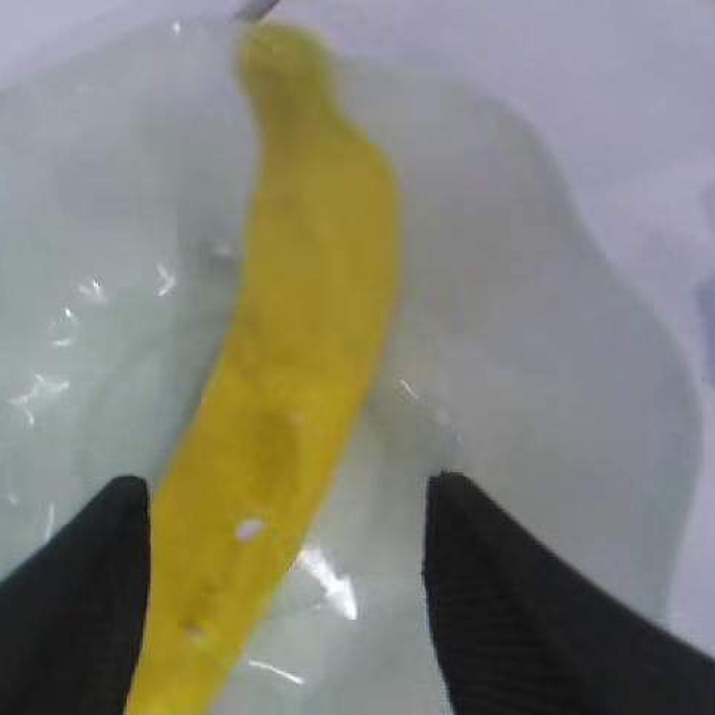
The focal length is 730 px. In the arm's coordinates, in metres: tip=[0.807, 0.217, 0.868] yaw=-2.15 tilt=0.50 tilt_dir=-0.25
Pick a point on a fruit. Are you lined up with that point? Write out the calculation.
Fruit: at (295, 388)
Spot straight below the gripper: (328, 486)
Error right in the picture ≈ -0.007 m
Error up in the picture ≈ 0.024 m
Picture right, in the arm's axes = (cos(yaw), sin(yaw)) = (cos(-2.15), sin(-2.15)) = (-0.547, -0.837)
Picture up, in the arm's axes = (-sin(yaw), cos(yaw)) = (0.837, -0.547)
Move = error right × picture right + error up × picture up = -0.007 × (-0.547, -0.837) + 0.024 × (0.837, -0.547) = (0.024, -0.007) m
Goal = tip + move = (0.807, 0.217) + (0.024, -0.007) = (0.831, 0.210) m
Distance to move = √(0.024² + (-0.007)²) = 0.025 m
Lined up (within 0.02 m)? 0.025 ≥ 0.02, so no
